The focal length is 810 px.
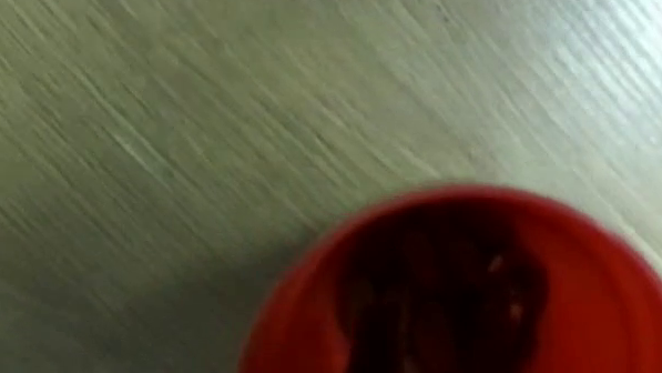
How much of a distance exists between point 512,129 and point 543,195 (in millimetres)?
20

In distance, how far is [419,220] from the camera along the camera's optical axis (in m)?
0.215

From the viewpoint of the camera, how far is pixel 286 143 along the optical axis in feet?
0.726

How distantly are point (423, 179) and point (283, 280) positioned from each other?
0.046 meters

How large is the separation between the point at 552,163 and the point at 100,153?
12.0 centimetres

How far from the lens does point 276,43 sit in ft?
0.723

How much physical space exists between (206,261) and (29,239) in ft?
0.152

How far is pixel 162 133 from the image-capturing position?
0.224 m

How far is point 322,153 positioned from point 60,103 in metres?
0.068

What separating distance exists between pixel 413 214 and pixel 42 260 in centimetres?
9.9

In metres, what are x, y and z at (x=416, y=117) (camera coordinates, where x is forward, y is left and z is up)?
(0.218, -0.023, 0.018)

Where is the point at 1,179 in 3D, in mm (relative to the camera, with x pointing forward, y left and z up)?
(227, 85, 1)

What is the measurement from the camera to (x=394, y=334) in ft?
0.468

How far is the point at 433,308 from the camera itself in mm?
215

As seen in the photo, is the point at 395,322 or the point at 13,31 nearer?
the point at 395,322

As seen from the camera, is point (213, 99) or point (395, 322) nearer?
point (395, 322)

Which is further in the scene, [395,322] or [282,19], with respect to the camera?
[282,19]

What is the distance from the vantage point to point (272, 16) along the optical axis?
0.220m

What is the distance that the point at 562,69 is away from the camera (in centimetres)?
21.5

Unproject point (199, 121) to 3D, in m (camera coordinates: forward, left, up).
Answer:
(0.223, 0.034, 0.017)

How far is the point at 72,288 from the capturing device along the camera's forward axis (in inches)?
8.95
